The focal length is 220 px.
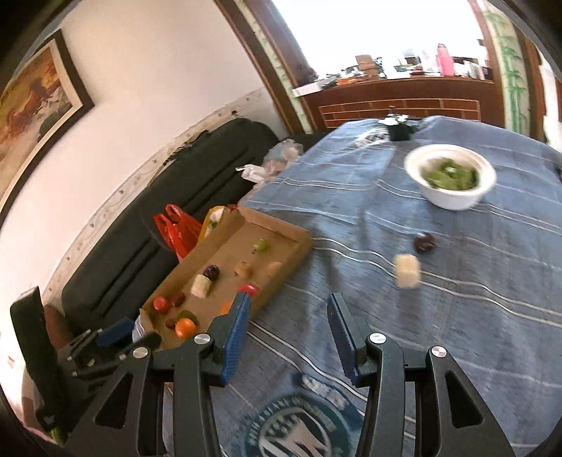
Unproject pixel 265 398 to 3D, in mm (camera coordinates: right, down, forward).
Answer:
(-23, 172, 193)

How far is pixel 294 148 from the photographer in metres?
1.107

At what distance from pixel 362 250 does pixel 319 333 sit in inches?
4.91

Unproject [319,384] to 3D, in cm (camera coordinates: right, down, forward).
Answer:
(3.2, 14.0, 17.9)

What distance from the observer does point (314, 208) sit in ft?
1.286

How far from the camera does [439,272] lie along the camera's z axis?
20.8 cm

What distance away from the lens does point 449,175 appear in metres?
0.250

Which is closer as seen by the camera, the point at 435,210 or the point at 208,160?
the point at 435,210

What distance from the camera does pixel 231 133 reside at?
4.105 feet

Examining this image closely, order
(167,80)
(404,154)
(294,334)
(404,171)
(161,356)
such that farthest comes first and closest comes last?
(167,80)
(404,154)
(404,171)
(294,334)
(161,356)

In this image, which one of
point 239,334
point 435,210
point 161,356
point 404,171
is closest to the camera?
point 161,356

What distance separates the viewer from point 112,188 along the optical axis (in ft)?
3.304

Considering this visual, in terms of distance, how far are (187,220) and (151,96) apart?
94.5 centimetres

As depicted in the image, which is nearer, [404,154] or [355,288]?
[355,288]

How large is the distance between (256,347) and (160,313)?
0.803ft

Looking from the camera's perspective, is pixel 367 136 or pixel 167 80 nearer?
pixel 367 136

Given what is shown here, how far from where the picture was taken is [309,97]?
1.179 metres

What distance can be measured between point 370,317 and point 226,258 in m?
0.281

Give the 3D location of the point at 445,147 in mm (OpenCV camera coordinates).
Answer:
(277, -166, 277)

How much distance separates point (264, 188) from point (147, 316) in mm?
392

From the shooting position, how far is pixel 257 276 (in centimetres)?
32.9

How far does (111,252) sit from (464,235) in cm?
142.2

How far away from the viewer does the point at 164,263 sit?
1.041 m
